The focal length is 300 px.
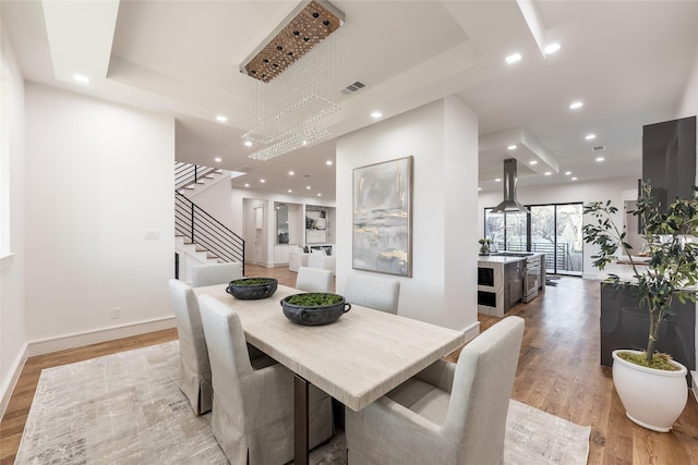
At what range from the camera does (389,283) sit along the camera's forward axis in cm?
231

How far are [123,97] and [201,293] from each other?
2292 millimetres

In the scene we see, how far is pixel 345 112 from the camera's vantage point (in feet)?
11.8

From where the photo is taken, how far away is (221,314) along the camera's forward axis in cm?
136

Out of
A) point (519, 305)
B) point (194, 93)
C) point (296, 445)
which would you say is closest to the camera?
point (296, 445)

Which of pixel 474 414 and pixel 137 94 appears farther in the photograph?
pixel 137 94

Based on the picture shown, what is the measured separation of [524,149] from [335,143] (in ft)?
9.35

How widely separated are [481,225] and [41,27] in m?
10.6

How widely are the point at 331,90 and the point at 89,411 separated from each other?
3475 millimetres

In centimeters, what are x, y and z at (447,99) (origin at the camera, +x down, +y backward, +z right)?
(-141, -314, 105)

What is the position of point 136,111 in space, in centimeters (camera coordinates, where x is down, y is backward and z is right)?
(-142, -348, -249)

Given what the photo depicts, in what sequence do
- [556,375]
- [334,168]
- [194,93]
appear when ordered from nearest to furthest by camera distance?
[556,375], [194,93], [334,168]

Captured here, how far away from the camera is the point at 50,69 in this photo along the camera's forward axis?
8.83 ft

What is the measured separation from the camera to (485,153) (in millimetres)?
4832

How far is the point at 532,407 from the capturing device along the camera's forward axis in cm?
216

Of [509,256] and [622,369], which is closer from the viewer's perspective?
[622,369]

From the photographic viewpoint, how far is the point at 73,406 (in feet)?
6.98

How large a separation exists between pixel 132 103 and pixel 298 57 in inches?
85.5

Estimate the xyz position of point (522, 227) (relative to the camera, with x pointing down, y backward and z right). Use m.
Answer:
(-0.17, -9.23, 5.42)

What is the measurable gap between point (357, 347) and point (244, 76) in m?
2.96

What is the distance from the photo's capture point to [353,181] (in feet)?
13.4

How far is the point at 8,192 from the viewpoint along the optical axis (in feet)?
7.82

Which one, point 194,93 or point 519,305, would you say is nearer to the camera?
point 194,93
